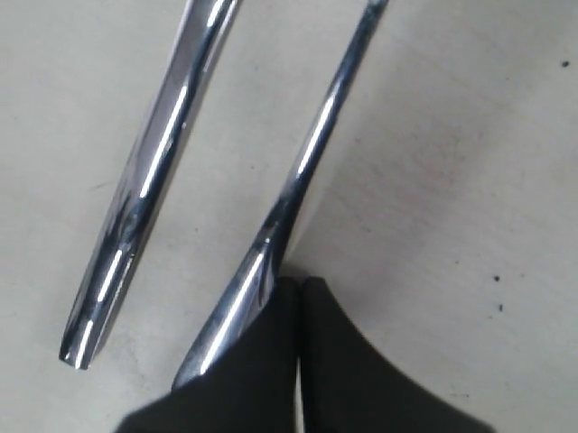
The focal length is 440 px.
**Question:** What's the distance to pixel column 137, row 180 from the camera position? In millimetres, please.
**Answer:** Around 118 millimetres

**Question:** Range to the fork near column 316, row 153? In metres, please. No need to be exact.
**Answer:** Around 0.11 metres

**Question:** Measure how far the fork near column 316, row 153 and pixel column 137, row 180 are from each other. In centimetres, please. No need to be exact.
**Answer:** Around 5 centimetres

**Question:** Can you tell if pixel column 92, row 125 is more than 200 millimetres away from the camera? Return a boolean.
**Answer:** False

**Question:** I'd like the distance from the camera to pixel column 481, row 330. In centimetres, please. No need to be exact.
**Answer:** Around 12 centimetres

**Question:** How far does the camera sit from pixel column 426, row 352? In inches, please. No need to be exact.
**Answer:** Around 5 inches

